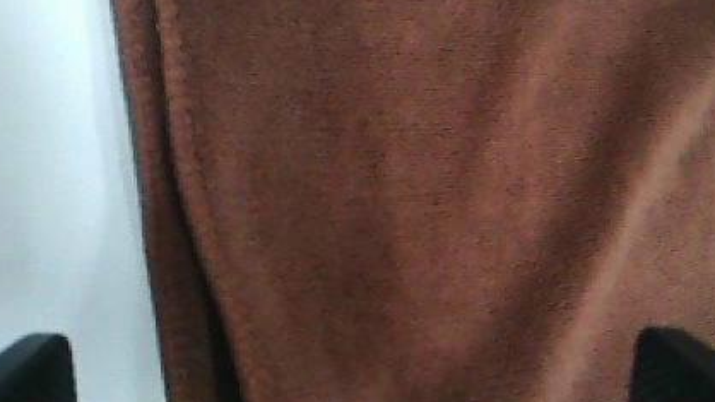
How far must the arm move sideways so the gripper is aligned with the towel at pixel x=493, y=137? The lateral move that lines the hand up with the towel at pixel x=493, y=137 is 0.038m right.
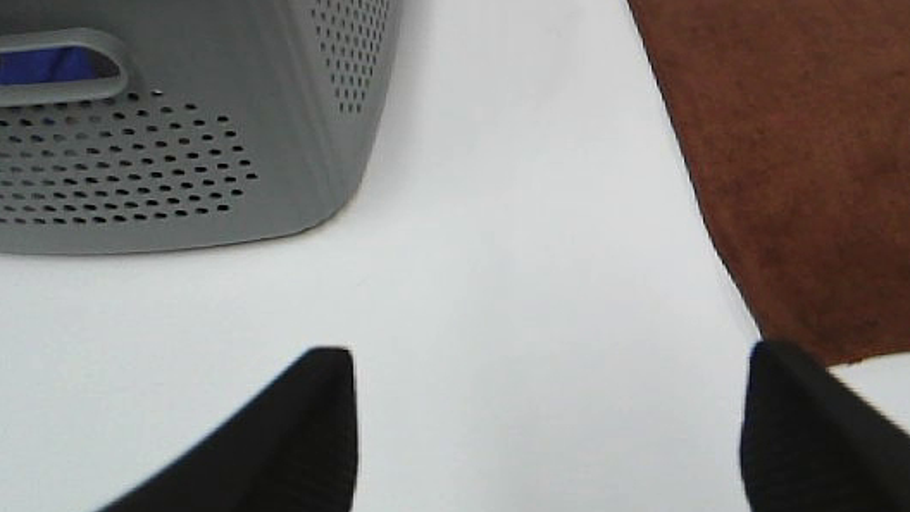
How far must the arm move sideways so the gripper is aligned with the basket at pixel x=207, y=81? The lateral move that lines the hand up with the basket at pixel x=207, y=81 is 0.142m left.
